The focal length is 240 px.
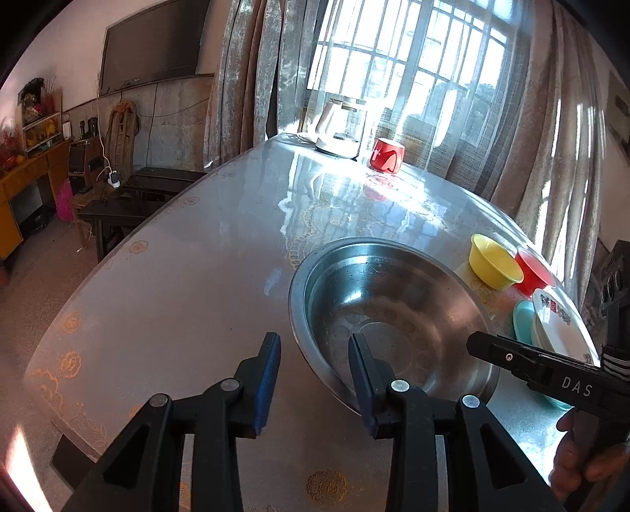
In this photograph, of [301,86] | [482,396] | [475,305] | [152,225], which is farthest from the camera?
[301,86]

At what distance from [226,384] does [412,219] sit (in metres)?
0.42

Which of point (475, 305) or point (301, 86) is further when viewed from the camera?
point (301, 86)

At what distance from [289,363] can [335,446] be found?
0.07 meters

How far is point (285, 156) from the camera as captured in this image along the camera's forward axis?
54.4 centimetres

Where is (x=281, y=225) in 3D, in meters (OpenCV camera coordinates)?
(-0.041, -0.063, 0.306)

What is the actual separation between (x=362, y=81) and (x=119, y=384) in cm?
129.7

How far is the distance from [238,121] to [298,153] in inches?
25.94

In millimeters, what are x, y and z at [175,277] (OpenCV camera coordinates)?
(-135, 2, 210)

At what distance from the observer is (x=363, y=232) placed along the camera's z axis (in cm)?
33.6

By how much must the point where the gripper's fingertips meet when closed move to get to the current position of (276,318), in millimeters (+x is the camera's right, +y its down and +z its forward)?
(-31, 2, 71)

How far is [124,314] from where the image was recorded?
0.17 metres

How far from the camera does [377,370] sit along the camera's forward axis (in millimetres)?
88

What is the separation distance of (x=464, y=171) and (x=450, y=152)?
126 millimetres

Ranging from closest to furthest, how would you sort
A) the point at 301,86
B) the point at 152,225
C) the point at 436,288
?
the point at 436,288, the point at 152,225, the point at 301,86

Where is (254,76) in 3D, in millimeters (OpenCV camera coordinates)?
(-256, -861, 767)

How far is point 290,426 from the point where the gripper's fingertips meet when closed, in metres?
0.07

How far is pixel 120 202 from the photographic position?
3.166 feet

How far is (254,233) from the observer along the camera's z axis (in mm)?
284

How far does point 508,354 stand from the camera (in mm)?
114

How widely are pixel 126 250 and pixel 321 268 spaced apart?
22.6 centimetres

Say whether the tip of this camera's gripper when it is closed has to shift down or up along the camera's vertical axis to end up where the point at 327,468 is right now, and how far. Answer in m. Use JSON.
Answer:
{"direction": "down", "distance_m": 0.090}

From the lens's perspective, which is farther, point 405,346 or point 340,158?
point 340,158

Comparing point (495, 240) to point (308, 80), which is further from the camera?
point (308, 80)

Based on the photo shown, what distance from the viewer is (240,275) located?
0.753ft

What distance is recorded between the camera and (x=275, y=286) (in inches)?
8.97

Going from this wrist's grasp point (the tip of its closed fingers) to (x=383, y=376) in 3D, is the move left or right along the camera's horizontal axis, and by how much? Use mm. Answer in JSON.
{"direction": "right", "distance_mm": 27}
